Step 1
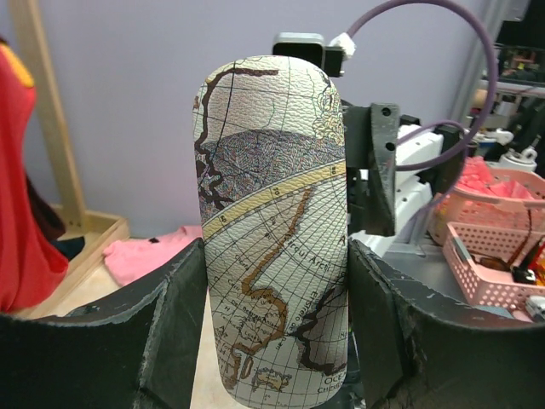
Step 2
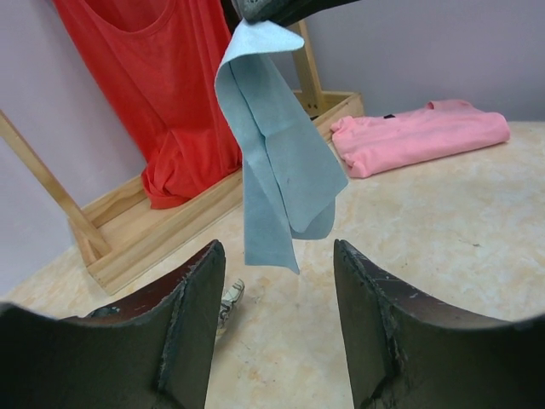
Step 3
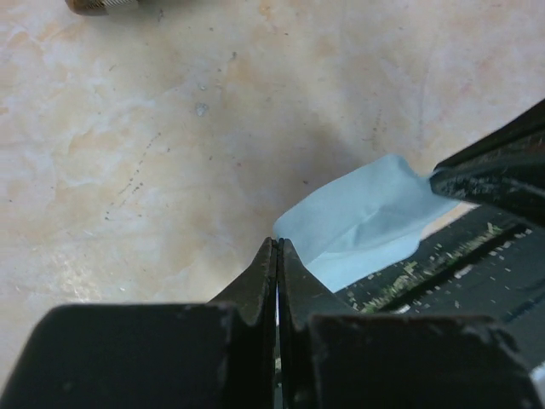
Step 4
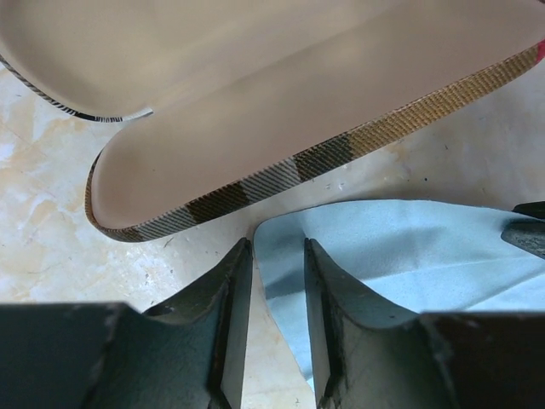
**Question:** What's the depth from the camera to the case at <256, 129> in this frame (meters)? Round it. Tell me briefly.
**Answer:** The case at <256, 129> sits 0.13 m from the camera.

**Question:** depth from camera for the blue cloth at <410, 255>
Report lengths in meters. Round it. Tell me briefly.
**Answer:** The depth of the blue cloth at <410, 255> is 0.16 m.

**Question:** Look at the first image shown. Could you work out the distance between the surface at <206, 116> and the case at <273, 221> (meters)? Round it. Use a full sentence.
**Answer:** The estimated distance from the case at <273, 221> to the surface at <206, 116> is 0.05 m.

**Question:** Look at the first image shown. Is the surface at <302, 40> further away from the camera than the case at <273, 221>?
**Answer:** Yep.

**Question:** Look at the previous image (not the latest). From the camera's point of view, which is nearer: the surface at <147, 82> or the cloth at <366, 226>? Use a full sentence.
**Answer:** Comparing the surface at <147, 82> and the cloth at <366, 226>, the smaller distance from the camera belongs to the cloth at <366, 226>.

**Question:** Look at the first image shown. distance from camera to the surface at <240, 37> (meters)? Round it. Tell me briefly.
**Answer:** The camera depth at the surface at <240, 37> is 0.66 m.

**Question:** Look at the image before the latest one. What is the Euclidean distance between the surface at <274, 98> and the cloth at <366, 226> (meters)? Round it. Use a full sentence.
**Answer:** The distance separating the surface at <274, 98> and the cloth at <366, 226> is roughly 0.13 m.

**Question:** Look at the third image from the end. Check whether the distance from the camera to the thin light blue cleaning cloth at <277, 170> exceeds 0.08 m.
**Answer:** Yep.

